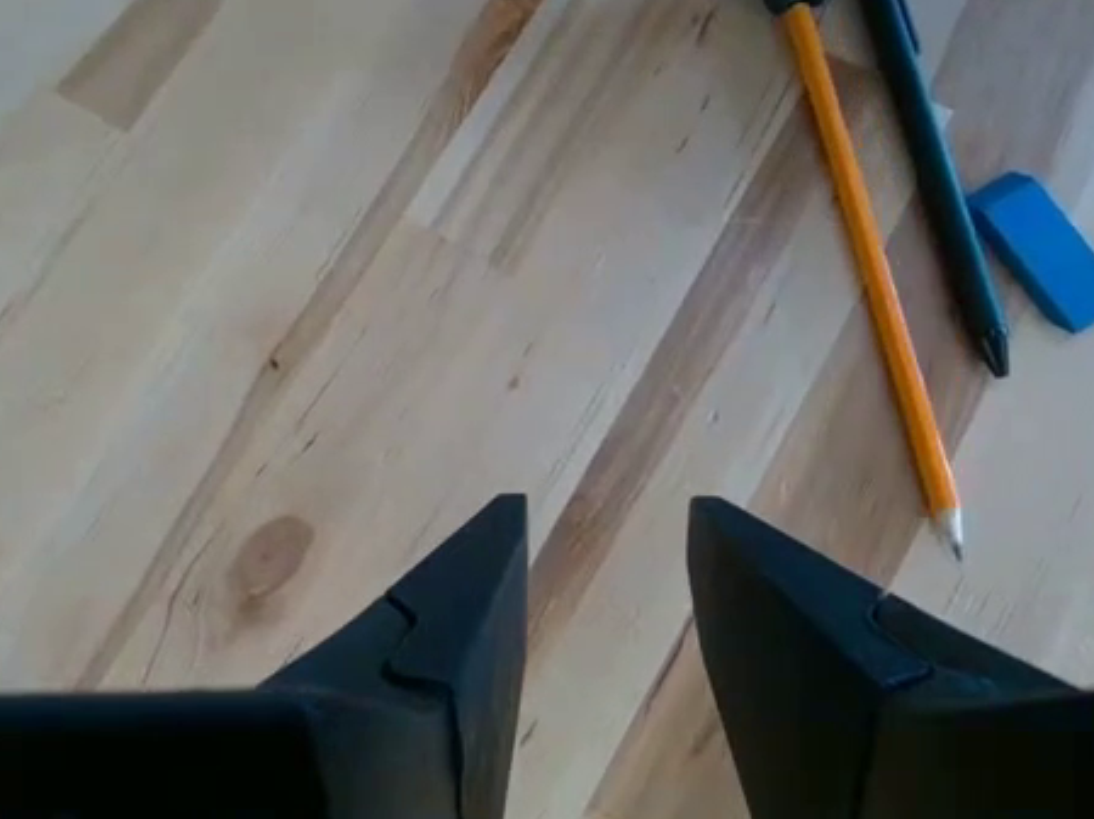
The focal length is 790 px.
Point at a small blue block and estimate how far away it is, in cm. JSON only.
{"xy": [1027, 229], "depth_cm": 22.6}
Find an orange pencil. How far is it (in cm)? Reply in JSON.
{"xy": [801, 25], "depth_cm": 24.6}
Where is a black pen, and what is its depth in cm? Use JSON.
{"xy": [886, 15], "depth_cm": 24.4}
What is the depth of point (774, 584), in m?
0.08
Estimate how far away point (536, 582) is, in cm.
21.9
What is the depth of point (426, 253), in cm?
23.9
